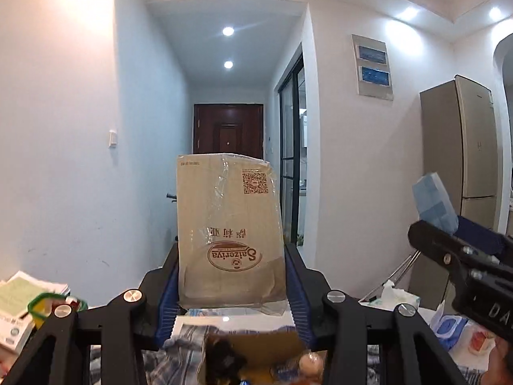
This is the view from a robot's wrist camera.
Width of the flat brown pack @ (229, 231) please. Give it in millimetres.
47 millimetres
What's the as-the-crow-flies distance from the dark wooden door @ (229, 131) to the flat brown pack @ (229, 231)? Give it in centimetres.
418.9 centimetres
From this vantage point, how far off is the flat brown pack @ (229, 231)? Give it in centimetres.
10.6 centimetres
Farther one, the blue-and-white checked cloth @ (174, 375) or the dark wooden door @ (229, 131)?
The dark wooden door
